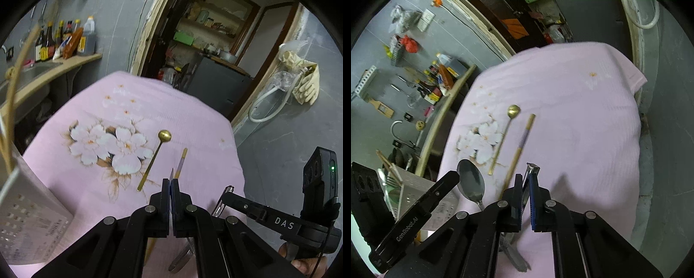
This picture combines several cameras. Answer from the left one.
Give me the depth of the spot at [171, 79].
1440 mm
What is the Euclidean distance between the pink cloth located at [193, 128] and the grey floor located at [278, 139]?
543 mm
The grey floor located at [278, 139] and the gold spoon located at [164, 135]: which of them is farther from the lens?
The grey floor
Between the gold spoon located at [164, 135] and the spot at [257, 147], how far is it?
679 mm
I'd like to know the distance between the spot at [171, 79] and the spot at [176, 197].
1613 mm
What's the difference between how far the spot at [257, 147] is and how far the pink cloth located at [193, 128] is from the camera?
338 mm
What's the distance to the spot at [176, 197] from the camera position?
92 mm
